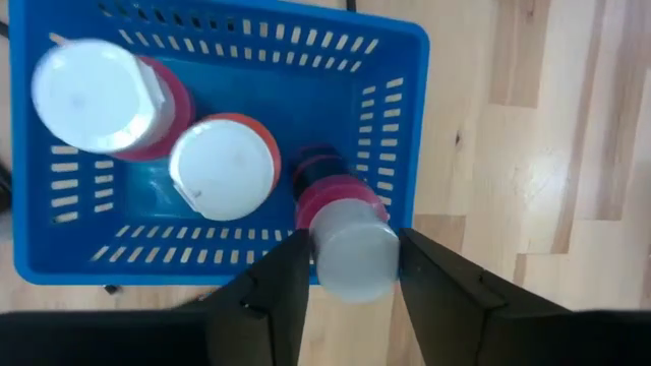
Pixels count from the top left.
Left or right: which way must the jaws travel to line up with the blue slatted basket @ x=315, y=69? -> I'm going with left.
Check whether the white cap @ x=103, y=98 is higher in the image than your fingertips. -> Yes.
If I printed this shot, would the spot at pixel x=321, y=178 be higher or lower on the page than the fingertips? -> The spot at pixel x=321, y=178 is higher in the shot.
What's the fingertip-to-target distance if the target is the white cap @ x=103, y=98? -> My estimate: 8.2 cm.
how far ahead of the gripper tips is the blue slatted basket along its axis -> Approximately 9.4 cm.
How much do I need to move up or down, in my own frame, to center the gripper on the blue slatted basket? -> 5.4 cm up relative to the gripper axis.
